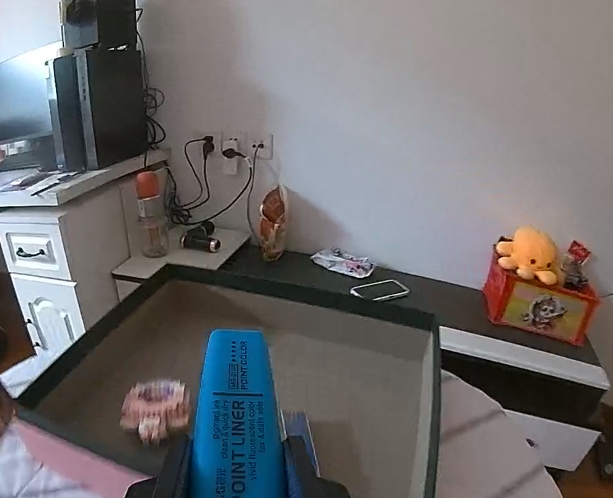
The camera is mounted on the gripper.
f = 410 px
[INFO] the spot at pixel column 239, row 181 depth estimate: 131.8 centimeters
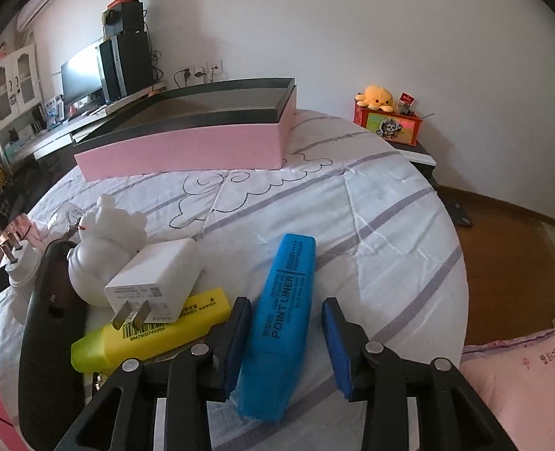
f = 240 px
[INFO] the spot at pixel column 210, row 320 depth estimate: 10.3 centimeters
